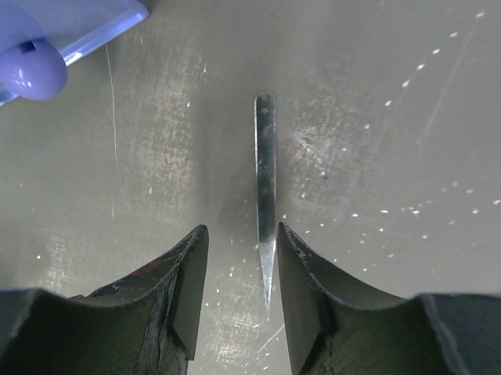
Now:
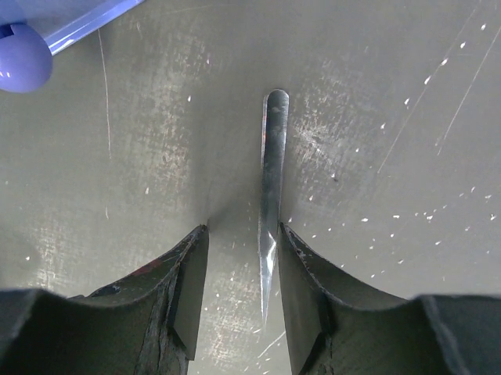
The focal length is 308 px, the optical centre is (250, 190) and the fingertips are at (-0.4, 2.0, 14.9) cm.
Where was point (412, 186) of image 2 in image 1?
[398, 182]
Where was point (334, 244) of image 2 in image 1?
[327, 239]
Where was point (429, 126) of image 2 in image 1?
[410, 126]
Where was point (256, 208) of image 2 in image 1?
[252, 206]
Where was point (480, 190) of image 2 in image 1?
[461, 185]
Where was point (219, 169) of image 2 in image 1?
[217, 169]
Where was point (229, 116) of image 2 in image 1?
[225, 120]
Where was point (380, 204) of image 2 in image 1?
[369, 200]
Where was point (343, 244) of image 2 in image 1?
[335, 239]
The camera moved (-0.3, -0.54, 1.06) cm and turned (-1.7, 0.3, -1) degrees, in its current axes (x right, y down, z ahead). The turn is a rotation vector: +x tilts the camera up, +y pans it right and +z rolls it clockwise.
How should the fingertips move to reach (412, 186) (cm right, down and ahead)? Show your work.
In image 1: (398, 182)
Lens distortion: small
Corrected for the turn = (398, 182) rotated by (1.7, -0.3, 1) degrees = (396, 175)
Shift in x = 396 - 412 = -16 px
Pixels from centre = 396 - 250 = 146 px
Depth = (focal length · move right - pixels from centre · move ahead) / shift = (308 · (-0.3) - 146 · 1.06) / (-16) = (-92.4 - 154.76) / (-16) = -247.16 / (-16) = 15.4 cm
Right of the camera = (x - centre x) · depth / focal length = (412 - 250) · 15.4 / 308 = 8.1 cm
Down from the camera = (y - centre y) · depth / focal length = (186 - 190) · 15.4 / 308 = -0.2 cm
Offset = (right, down, depth) - fingertips = (8.1, -0.2, 15.4) - (-0.4, 2.0, 14.9) = (8.5, -2.2, 0.5) cm
Is that point where the fingertips would close? no
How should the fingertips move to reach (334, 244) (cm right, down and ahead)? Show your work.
In image 1: (327, 239)
Lens distortion: small
Corrected for the turn = (327, 239) rotated by (1.7, -0.3, 1) degrees = (324, 231)
Shift in y = 231 - 244 = -13 px
Pixels from centre = 231 - 190 = 41 px
Depth = (focal length · move down - pixels from centre · move ahead) / shift = (308 · (-0.54) - 41 · 1.06) / (-13) = (-166.32 - 43.46) / (-13) = -209.78 / (-13) = 16.1 cm
Right of the camera = (x - centre x) · depth / focal length = (334 - 250) · 16.1 / 308 = 4.4 cm
Down from the camera = (y - centre y) · depth / focal length = (244 - 190) · 16.1 / 308 = 2.8 cm
Offset = (right, down, depth) - fingertips = (4.4, 2.8, 16.1) - (-0.4, 2.0, 14.9) = (4.8, 0.8, 1.2) cm
Is that point where the fingertips would close? maybe
